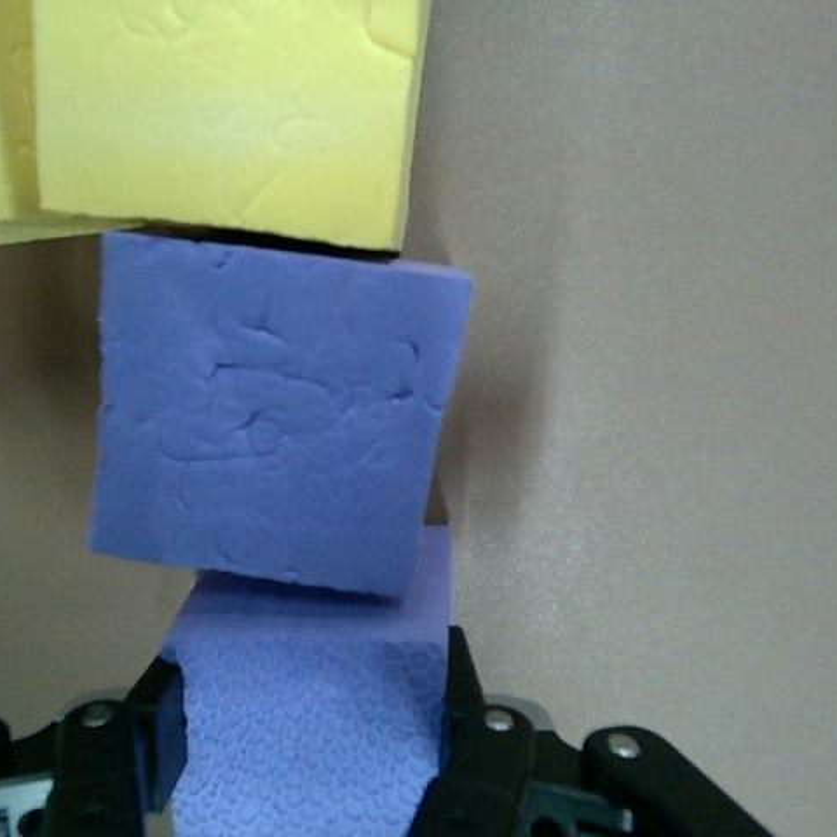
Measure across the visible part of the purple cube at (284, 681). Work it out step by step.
Real size ≈ 5.1 cm
Edges: (183, 681), (445, 681)
Size in pixels = 445 − 183 = 262 px
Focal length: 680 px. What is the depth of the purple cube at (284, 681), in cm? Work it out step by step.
Depth = focal length × real size ÷ size in pixels = 680 × 5.1 ÷ 262 = 13.2 cm
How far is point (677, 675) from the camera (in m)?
0.185
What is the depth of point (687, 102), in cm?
15.0
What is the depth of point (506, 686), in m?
0.190
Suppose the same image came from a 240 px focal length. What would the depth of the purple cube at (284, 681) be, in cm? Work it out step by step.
Depth = focal length × real size ÷ size in pixels = 240 × 5.1 ÷ 262 = 4.7 cm
